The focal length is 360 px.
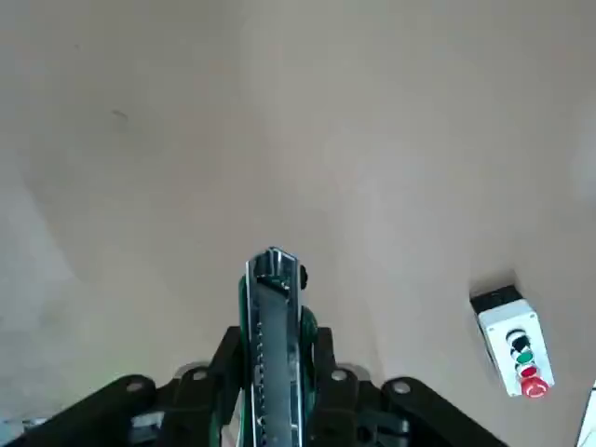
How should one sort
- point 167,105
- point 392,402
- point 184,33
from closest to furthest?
point 392,402 → point 184,33 → point 167,105

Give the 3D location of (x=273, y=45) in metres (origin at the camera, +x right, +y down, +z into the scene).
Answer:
(-0.031, -0.214, 0.418)

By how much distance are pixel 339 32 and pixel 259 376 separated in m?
0.395

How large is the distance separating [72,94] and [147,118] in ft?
0.313

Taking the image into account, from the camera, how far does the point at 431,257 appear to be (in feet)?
1.779

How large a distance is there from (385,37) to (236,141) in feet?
0.712

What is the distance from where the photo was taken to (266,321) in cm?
14.2

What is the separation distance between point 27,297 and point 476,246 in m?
0.726

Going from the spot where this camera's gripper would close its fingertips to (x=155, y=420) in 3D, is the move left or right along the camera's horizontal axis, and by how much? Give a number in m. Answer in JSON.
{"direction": "left", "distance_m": 0.027}

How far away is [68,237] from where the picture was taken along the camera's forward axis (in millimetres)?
544

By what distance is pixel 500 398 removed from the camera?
0.680 meters

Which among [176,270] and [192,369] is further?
[176,270]

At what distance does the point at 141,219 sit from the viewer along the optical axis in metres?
0.527

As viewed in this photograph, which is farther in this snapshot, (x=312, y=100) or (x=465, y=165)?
(x=465, y=165)

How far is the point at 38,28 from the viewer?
0.416 m

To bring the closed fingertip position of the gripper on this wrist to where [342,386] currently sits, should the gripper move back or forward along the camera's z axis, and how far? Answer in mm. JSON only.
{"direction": "back", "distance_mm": 53}

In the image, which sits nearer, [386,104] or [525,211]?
[386,104]

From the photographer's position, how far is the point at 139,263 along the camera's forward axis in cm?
56.2

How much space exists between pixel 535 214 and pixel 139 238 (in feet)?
1.894

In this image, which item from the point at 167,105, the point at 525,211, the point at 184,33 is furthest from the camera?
the point at 525,211

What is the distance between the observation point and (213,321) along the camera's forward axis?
0.612 meters

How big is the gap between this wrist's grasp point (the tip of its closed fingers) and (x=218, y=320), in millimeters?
484

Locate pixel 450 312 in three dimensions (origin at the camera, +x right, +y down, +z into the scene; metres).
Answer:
(0.247, 0.137, 0.590)

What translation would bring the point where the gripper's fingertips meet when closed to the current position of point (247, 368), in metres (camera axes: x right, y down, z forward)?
(-0.012, 0.004, -0.016)

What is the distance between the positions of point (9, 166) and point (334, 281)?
491 millimetres

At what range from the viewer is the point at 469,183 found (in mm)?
488

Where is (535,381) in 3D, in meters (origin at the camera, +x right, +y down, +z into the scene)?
(0.365, 0.236, 0.552)
